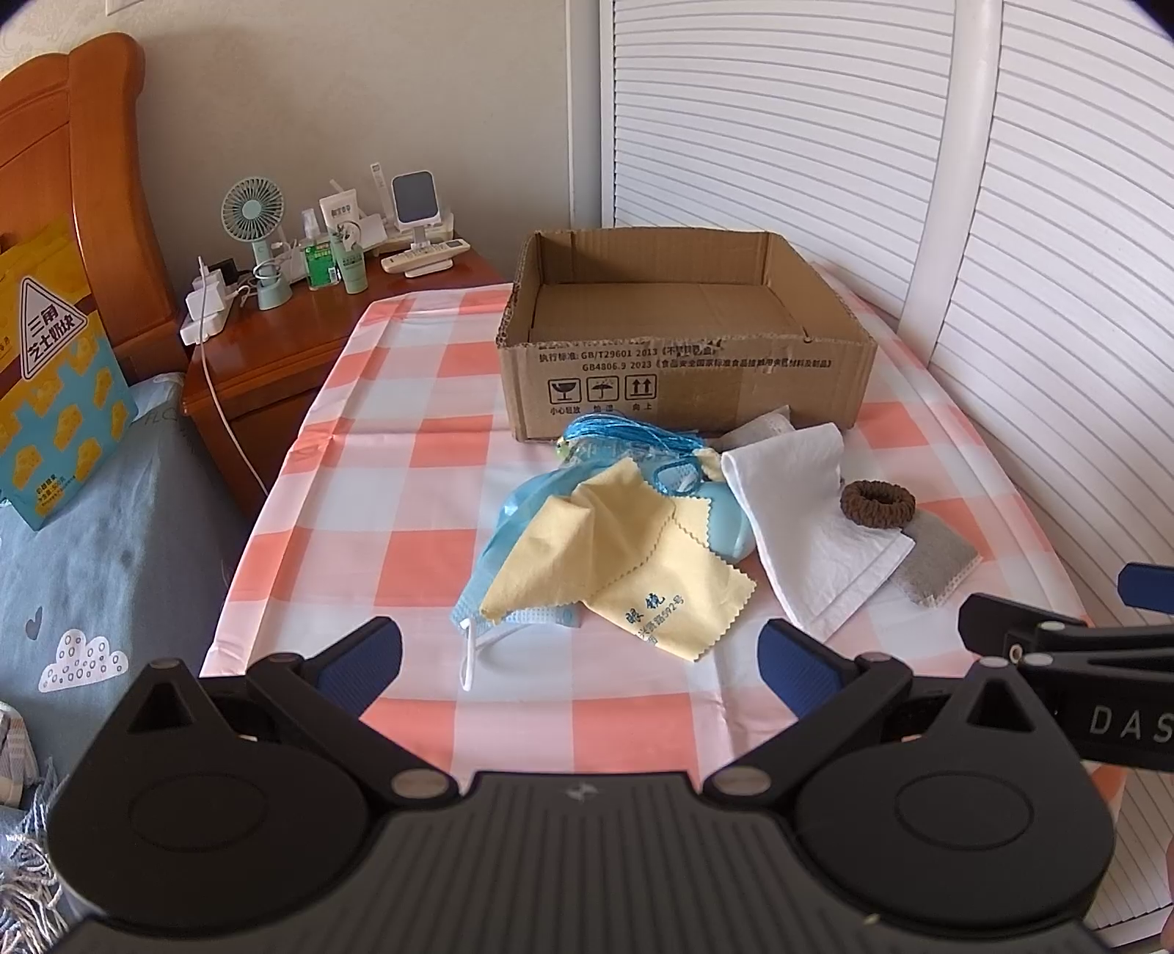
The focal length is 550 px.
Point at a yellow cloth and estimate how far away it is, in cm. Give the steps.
Position in the image: (621, 548)
Edges: (530, 523), (727, 628)
Apparent size = sqrt((727 - 530)^2 + (628 - 523)^2) = 223 px
True size: about 11.2 cm
Depth = focal length * true size / apparent size = 550 * 11.2 / 223 = 27.6 cm
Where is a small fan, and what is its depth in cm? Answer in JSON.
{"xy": [250, 210], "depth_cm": 62.2}
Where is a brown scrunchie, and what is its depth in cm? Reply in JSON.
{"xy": [878, 505], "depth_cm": 27.9}
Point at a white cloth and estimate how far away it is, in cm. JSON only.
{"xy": [825, 564], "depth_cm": 27.6}
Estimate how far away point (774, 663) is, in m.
0.118
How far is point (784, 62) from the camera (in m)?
0.496
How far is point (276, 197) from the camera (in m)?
0.635
